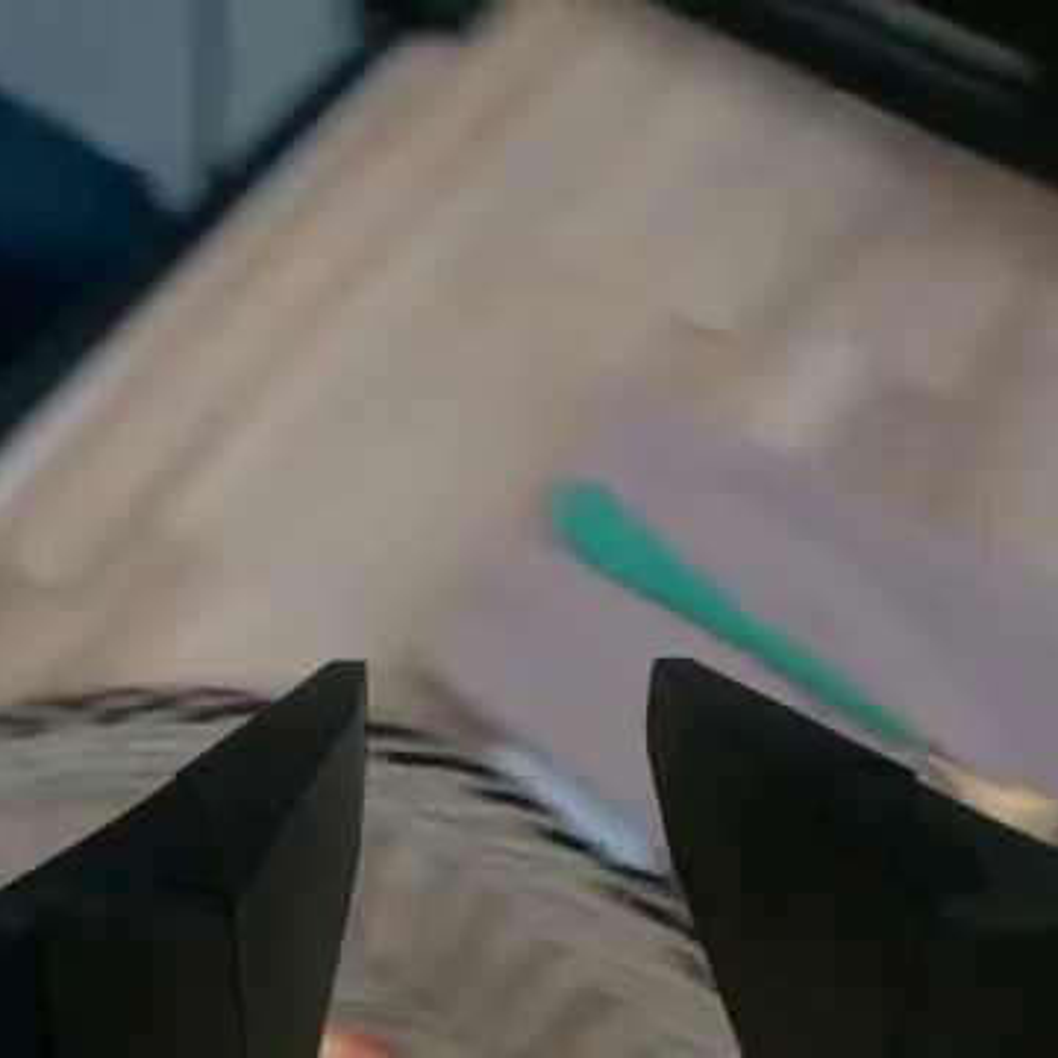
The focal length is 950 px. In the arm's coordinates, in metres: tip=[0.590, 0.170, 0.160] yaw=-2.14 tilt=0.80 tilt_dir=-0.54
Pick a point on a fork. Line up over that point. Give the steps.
Fork: at (706, 601)
Where the gripper would land: (474, 852)
Offset right in the image ≈ 0.066 m
Offset up in the image ≈ 0.066 m
Image right, in the arm's axes = (cos(yaw), sin(yaw)) = (cos(-2.14), sin(-2.14)) = (-0.539, -0.842)
Image up, in the arm's axes = (-sin(yaw), cos(yaw)) = (0.842, -0.539)
Move = offset right * image right + offset up * image up = 0.066 * (-0.539, -0.842) + 0.066 * (0.842, -0.539) = (0.020, -0.091) m
New position = tip + move = (0.590, 0.170) + (0.020, -0.091) = (0.610, 0.079) m
Distance to move = sqrt(0.020^2 + (-0.091)^2) = 0.093 m
Lined up to begin with (within 0.02 m)? 0.093 >= 0.02, so no
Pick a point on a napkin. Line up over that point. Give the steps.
Napkin: at (1027, 677)
Where the gripper would land: (474, 852)
Offset right in the image ≈ 0.148 m
Offset up in the image ≈ 0.043 m
Image right, in the arm's axes = (cos(yaw), sin(yaw)) = (cos(-2.14), sin(-2.14)) = (-0.539, -0.842)
Image up, in the arm's axes = (-sin(yaw), cos(yaw)) = (0.842, -0.539)
Move = offset right * image right + offset up * image up = 0.148 * (-0.539, -0.842) + 0.043 * (0.842, -0.539) = (-0.044, -0.148) m
New position = tip + move = (0.590, 0.170) + (-0.044, -0.148) = (0.546, 0.022) m
Distance to move = sqrt((-0.044)^2 + (-0.148)^2) = 0.154 m
Lined up to begin with (within 0.02 m)? 0.154 >= 0.02, so no
